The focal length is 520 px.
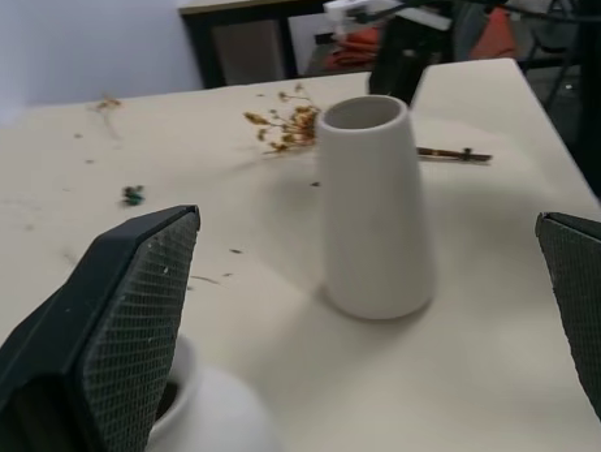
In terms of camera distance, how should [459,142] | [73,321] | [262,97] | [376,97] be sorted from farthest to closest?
[262,97] > [459,142] > [376,97] > [73,321]

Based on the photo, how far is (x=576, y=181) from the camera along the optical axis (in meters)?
0.44

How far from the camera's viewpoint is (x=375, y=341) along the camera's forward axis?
334 mm

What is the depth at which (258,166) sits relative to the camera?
0.56 metres

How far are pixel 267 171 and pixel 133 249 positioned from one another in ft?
1.56

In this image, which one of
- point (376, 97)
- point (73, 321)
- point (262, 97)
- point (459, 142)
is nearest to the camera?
point (73, 321)

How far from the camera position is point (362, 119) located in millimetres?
318

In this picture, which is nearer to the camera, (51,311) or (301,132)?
(51,311)

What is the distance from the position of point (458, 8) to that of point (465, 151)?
16.4 cm

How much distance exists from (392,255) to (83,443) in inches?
10.46

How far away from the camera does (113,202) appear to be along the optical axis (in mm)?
548

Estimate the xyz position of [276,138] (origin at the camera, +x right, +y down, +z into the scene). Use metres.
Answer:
(-0.028, -0.104, 0.609)

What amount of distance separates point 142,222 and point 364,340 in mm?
268

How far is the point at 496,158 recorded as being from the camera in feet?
1.63

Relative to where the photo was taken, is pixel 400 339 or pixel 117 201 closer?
pixel 400 339

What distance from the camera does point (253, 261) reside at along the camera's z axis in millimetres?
423

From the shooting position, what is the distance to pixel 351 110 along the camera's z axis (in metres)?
0.32

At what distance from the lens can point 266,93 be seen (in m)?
0.75

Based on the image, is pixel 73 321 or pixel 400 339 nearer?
pixel 73 321

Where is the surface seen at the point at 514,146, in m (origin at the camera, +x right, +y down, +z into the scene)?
(0.219, -0.081, 0.509)

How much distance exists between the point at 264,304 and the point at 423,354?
0.12 meters

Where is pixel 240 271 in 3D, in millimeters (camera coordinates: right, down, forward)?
(-47, 36, 415)

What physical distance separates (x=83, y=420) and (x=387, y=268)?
269mm
